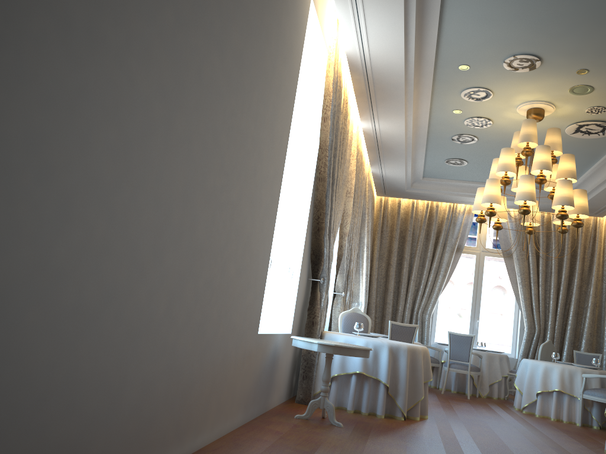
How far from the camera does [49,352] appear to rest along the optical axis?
1921 mm

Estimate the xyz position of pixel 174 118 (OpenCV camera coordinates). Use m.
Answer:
(-0.65, -0.55, 2.67)

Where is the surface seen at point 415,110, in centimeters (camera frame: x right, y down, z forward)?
(168, -175, 784)

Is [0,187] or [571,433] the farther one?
[571,433]

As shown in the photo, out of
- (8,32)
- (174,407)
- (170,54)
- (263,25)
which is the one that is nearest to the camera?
(8,32)

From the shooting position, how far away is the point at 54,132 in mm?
1823

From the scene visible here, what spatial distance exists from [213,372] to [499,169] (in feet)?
16.4

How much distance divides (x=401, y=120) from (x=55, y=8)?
6.59 meters

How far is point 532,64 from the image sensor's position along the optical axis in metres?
6.25

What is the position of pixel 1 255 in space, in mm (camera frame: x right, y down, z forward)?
(-947, 90, 1648)

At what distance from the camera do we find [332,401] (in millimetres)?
5964

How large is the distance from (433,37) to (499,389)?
701cm

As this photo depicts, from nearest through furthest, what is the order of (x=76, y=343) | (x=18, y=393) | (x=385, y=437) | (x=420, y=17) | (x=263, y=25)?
1. (x=18, y=393)
2. (x=76, y=343)
3. (x=263, y=25)
4. (x=385, y=437)
5. (x=420, y=17)

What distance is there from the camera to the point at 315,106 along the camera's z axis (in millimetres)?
6398

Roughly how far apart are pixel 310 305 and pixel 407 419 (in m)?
1.71

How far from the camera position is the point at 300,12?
483cm

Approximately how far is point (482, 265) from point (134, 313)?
10909 millimetres

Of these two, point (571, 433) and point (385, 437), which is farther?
point (571, 433)

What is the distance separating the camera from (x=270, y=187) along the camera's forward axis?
4.47 metres

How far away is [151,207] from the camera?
2532mm

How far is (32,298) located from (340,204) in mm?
6026

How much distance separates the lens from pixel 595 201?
10449 mm
